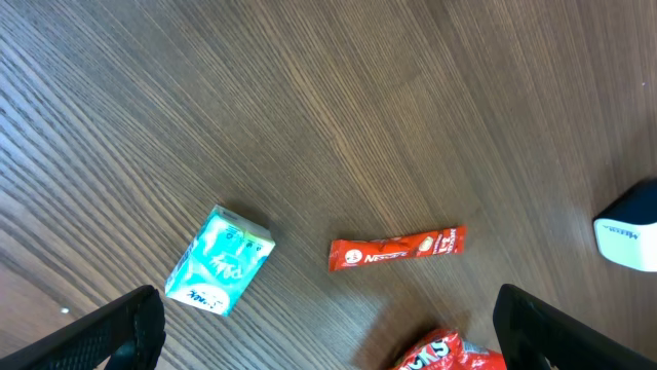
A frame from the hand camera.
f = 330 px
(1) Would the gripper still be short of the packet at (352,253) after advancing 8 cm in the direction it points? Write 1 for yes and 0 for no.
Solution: 1
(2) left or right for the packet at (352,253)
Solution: The packet at (352,253) lies to the gripper's right.
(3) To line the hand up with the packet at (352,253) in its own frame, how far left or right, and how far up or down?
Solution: Shift 2.1 cm to the right and 11.3 cm down.
